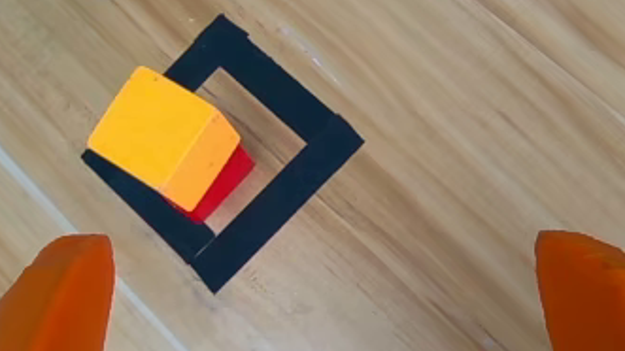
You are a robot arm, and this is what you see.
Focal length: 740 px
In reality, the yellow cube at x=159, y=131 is 5 cm wide.
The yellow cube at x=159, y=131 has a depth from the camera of 28 cm.
